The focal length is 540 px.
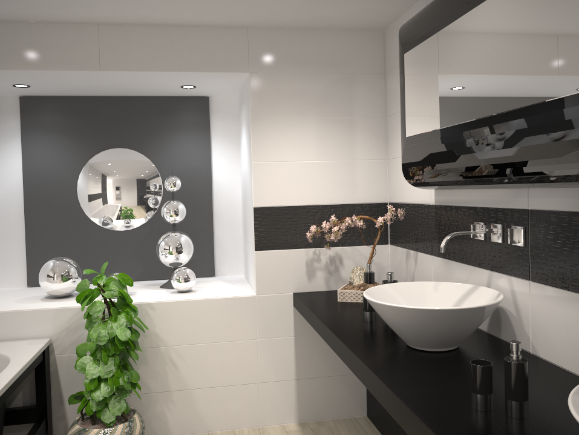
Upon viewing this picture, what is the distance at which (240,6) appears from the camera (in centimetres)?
295

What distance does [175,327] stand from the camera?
3324 mm

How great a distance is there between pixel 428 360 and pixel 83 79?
106 inches

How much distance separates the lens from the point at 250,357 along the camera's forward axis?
3.42m

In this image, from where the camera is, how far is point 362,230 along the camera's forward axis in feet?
11.5

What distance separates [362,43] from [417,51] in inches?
45.2

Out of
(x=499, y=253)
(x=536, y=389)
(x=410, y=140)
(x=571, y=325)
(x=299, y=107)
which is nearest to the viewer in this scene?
(x=536, y=389)

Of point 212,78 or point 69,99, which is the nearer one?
point 212,78

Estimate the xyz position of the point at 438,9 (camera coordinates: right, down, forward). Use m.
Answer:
(0.62, -0.86, 2.19)

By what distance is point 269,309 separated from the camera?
343cm

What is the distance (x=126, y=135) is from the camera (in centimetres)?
401

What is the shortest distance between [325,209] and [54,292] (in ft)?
5.94

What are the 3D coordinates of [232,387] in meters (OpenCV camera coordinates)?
(-0.36, 1.07, 3.41)

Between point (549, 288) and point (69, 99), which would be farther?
point (69, 99)

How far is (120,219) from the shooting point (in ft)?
13.1

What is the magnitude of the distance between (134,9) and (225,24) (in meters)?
0.57

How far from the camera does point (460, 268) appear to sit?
2.62 metres

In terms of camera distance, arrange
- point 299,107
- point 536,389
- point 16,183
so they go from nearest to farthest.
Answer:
point 536,389, point 299,107, point 16,183

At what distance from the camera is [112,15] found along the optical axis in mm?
3034

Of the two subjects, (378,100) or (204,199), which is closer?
(378,100)

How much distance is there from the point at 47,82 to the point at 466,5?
266 centimetres

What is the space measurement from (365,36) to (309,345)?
2.03 metres

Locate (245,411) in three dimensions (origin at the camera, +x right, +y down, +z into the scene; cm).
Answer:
(-28, 122, 343)
